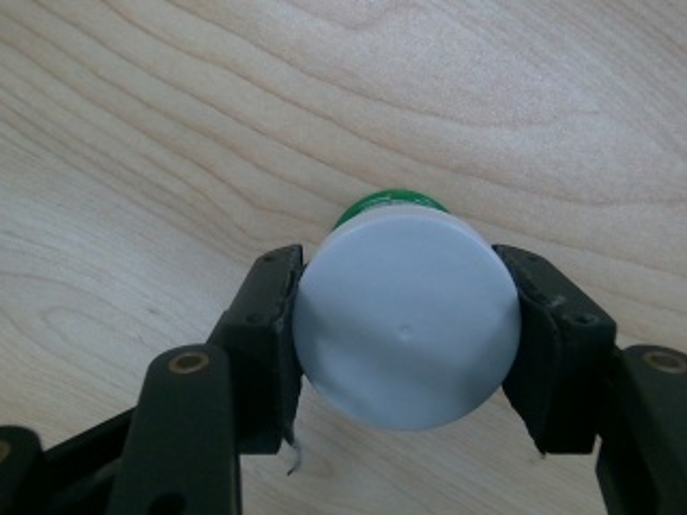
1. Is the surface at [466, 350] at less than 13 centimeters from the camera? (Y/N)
Y.
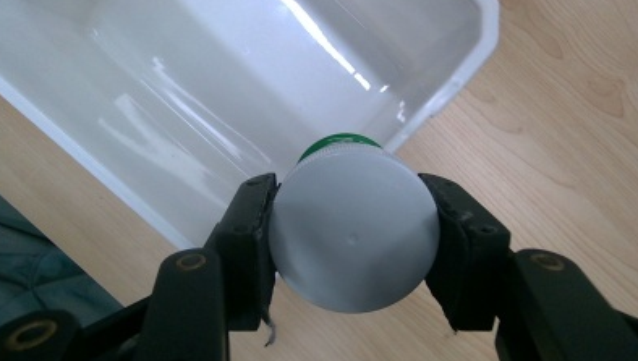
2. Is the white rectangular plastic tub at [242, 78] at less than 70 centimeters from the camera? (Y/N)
Y.
